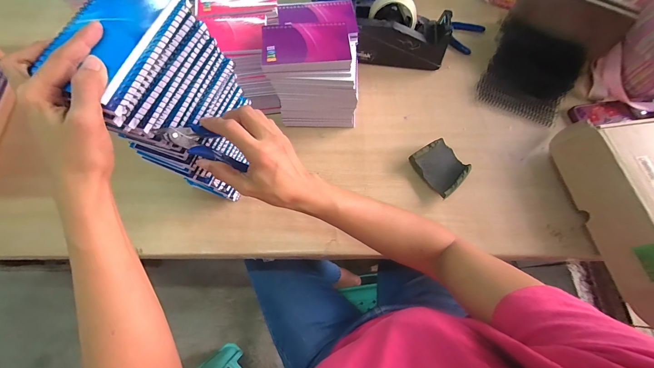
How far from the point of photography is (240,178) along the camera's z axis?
11.59 inches

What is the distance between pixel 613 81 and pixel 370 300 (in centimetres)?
67.6

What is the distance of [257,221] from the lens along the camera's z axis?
472 mm

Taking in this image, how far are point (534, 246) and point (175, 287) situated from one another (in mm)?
1355

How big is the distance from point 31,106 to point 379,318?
0.542 meters

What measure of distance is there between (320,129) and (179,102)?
296 millimetres

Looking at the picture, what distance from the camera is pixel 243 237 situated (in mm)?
467

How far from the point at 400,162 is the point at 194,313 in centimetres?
121.9

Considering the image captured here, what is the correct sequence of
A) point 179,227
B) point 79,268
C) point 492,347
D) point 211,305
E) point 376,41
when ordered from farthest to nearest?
1. point 211,305
2. point 376,41
3. point 179,227
4. point 79,268
5. point 492,347

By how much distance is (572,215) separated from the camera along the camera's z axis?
0.479 meters

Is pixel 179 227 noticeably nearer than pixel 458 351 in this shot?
No

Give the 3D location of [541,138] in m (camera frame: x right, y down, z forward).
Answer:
(0.425, -0.090, 0.549)

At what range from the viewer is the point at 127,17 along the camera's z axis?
0.839 ft

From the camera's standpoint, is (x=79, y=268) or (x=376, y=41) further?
(x=376, y=41)

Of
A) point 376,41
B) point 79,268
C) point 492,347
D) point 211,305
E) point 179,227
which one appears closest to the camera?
point 492,347

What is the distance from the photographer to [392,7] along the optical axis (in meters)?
0.523

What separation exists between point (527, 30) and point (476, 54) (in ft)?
0.493

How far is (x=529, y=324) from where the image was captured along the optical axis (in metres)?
0.227

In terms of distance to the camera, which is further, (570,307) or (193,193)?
(193,193)

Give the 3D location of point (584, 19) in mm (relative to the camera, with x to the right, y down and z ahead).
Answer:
(525, -335, 565)

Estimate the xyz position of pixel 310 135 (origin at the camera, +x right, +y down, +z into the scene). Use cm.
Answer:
(-3.2, -9.5, 54.4)

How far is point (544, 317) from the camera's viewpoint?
0.222 meters

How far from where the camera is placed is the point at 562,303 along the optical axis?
231 millimetres
